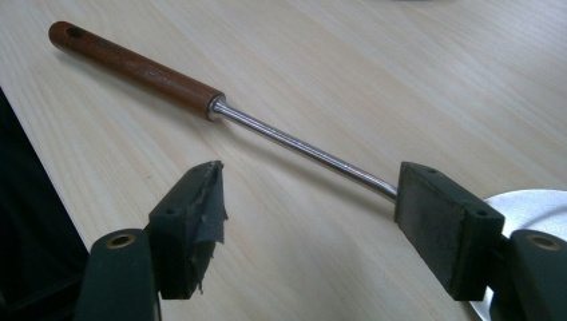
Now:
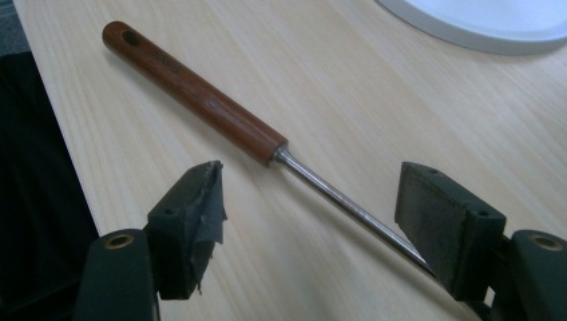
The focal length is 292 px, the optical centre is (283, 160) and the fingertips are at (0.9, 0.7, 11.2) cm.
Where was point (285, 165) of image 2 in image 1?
[222, 114]
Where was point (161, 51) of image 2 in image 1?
[102, 39]
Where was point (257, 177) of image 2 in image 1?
[205, 135]
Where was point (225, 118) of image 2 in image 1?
[164, 83]
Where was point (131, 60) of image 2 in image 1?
[77, 52]
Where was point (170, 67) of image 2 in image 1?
[111, 50]
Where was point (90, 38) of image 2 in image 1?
[41, 43]
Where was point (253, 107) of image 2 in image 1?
[195, 77]
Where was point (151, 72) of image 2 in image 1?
[96, 58]
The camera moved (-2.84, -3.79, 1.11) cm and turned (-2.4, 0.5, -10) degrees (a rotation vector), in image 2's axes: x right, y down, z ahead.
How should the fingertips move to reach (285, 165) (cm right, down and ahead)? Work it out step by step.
Same point in image 1: (222, 114)
Lens distortion: small
Without the rotation = (222, 114) rotated by (2.4, -0.5, 10) degrees = (229, 91)
Parallax in y = 91 - 165 = -74 px
Pixels from centre = 91 - 160 = -69 px
Depth = (focal length * move down - pixels from centre * move ahead) / parallax = (292 * (-3.79) - (-69) * 1.11) / (-74) = (-1106.68 - (-76.59)) / (-74) = -1030.09 / (-74) = 13.9 cm
Right of the camera = (x - centre x) * depth / focal length = (285 - 283) * 13.9 / 292 = 0.1 cm
Down from the camera = (y - centre y) * depth / focal length = (165 - 160) * 13.9 / 292 = 0.2 cm
Offset = (right, down, depth) - fingertips = (0.1, 0.2, 13.9) - (0.9, 0.7, 11.2) = (-0.8, -0.5, 2.7) cm
Between the fingers? no
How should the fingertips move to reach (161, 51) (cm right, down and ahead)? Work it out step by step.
Same point in image 1: (102, 39)
Lens distortion: small
Without the rotation = (102, 39) rotated by (2.4, -0.5, 10) degrees = (120, -7)
Parallax in y = -7 - 51 = -58 px
Pixels from centre = -7 - 160 = -167 px
Depth = (focal length * move down - pixels from centre * move ahead) / parallax = (292 * (-3.79) - (-167) * 1.11) / (-58) = (-1106.68 - (-185.37)) / (-58) = -921.31 / (-58) = 15.9 cm
Right of the camera = (x - centre x) * depth / focal length = (161 - 283) * 15.9 / 292 = -6.6 cm
Down from the camera = (y - centre y) * depth / focal length = (51 - 160) * 15.9 / 292 = -5.9 cm
Offset = (right, down, depth) - fingertips = (-6.6, -5.9, 15.9) - (0.9, 0.7, 11.2) = (-7.5, -6.6, 4.7) cm
Between the fingers? no
